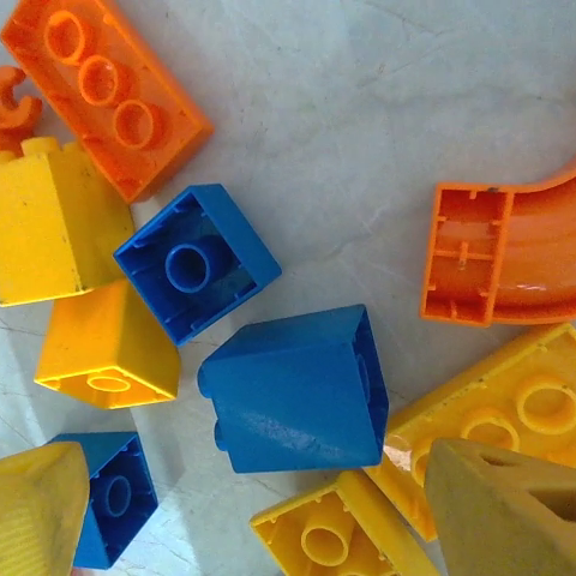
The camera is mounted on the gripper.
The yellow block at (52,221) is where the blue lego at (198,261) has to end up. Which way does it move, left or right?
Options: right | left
left
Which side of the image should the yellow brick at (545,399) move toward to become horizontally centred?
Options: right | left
left
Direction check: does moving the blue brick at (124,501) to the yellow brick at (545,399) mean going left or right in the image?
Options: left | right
right
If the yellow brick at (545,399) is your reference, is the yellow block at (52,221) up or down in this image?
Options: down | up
up
